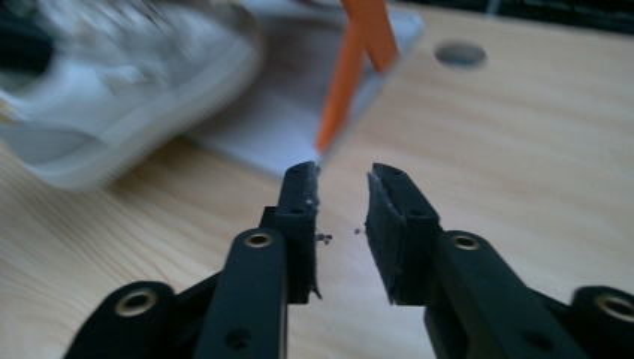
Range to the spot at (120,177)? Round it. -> About 26 cm.
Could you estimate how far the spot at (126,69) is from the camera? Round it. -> About 17 cm.
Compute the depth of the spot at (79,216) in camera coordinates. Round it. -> About 24 cm.
